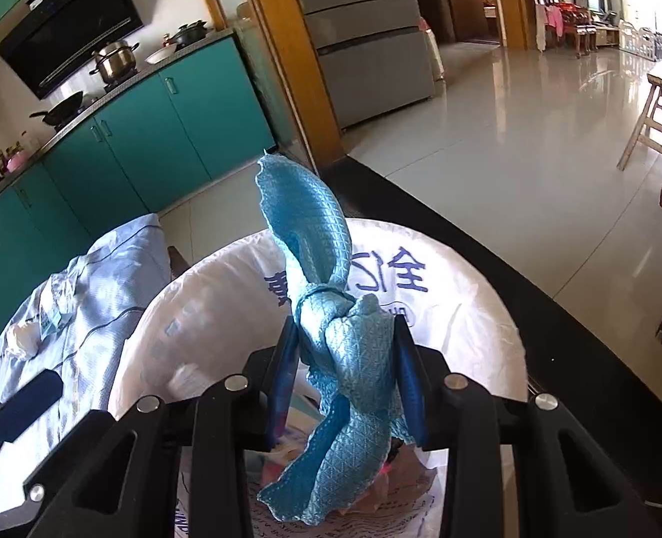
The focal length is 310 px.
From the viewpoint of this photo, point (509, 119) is 52.0 inches away.
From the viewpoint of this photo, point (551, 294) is 25.6 inches away.
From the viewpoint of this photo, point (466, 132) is 52.0 inches away.
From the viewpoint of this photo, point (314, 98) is 44.9 inches away.
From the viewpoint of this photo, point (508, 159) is 42.6 inches away.
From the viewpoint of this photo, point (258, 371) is 3.6 inches away.
